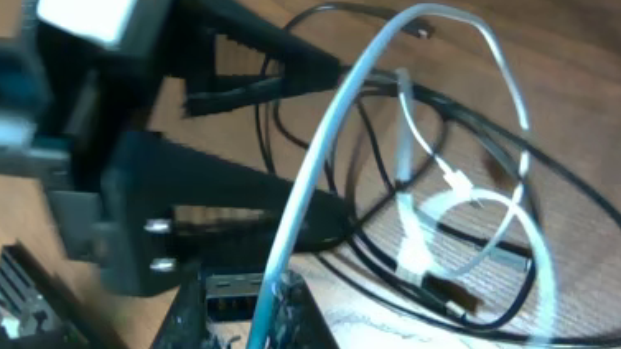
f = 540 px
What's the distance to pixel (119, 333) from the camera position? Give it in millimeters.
I'd estimate 564 millimeters.

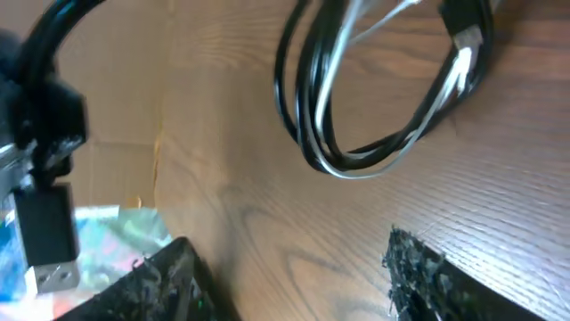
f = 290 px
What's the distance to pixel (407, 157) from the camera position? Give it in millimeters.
I'd estimate 224 millimeters.

